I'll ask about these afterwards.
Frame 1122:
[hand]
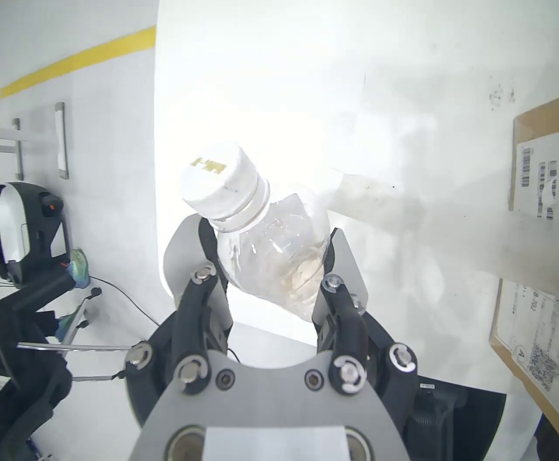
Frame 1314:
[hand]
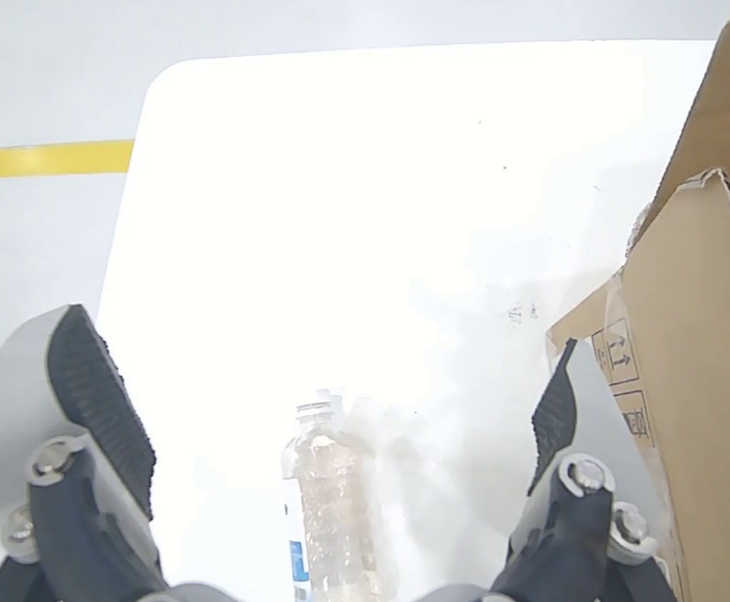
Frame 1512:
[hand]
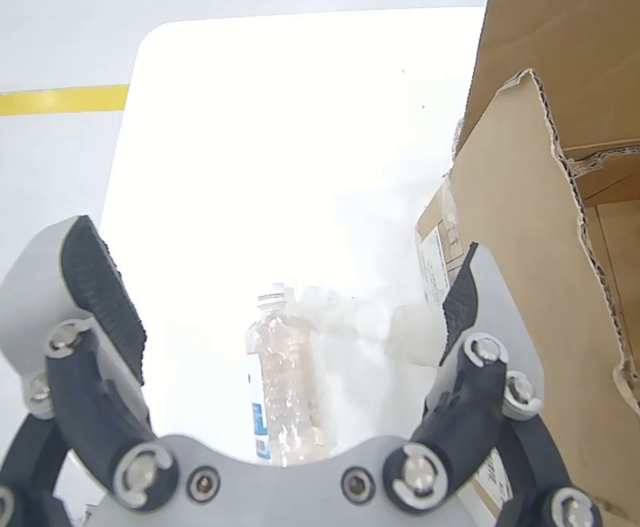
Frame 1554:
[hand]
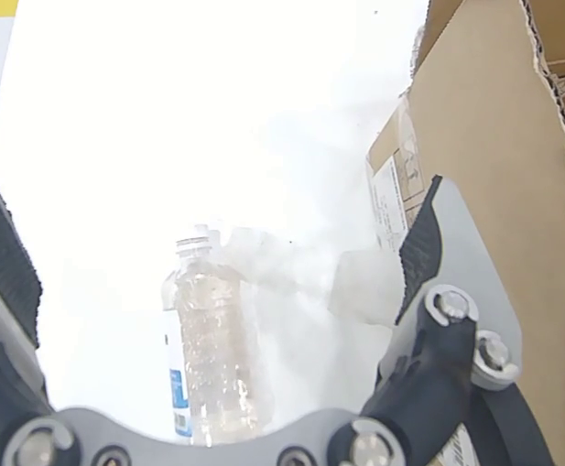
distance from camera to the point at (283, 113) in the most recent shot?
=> 40.9 centimetres.
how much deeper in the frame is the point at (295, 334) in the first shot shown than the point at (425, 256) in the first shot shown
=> That's about 6.9 centimetres.
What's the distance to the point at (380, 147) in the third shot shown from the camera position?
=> It's roughly 41.8 centimetres from the lens.
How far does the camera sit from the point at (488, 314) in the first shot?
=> 20.7 centimetres.
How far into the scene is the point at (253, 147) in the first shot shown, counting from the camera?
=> That's 25.4 centimetres.
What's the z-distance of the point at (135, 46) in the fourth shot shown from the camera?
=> It's about 41.4 centimetres away.
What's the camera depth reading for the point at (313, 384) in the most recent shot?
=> The depth is 39.5 centimetres.
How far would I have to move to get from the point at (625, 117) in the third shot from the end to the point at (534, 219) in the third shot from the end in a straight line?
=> Best guess: 13.2 centimetres.
